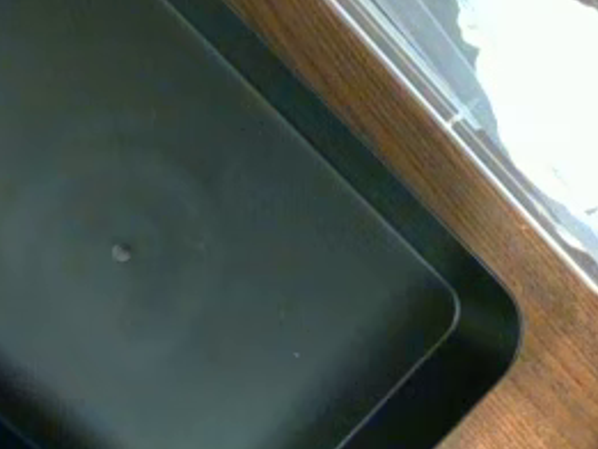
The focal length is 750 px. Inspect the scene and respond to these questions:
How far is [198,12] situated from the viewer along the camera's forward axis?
0.942ft

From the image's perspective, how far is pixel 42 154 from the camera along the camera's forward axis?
0.29m

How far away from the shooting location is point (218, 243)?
0.996ft

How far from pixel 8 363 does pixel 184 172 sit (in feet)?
0.34

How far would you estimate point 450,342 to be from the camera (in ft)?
1.05

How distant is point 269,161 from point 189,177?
0.108 feet

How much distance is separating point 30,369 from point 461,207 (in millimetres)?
191

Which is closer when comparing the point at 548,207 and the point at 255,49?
the point at 255,49

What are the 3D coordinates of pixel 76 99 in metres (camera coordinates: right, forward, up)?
(-0.087, 0.289, 0.049)

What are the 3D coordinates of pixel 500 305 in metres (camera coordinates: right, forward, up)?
(0.079, 0.295, -0.032)

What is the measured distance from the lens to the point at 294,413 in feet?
1.04

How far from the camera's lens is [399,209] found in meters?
0.31

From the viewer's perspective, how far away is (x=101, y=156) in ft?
0.96

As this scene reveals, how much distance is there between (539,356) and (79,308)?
20.0cm

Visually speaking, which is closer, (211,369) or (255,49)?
(255,49)

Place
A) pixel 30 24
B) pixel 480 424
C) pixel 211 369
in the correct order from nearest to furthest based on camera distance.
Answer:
pixel 30 24 < pixel 211 369 < pixel 480 424

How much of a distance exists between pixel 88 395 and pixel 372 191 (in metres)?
0.14

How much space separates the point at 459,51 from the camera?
11.05 inches

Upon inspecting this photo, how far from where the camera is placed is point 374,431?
316mm

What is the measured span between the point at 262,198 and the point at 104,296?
7.5cm

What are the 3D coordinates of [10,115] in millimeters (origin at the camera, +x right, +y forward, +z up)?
(-112, 286, 42)

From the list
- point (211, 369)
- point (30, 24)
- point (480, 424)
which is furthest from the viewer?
point (480, 424)

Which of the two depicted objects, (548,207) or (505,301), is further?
(548,207)
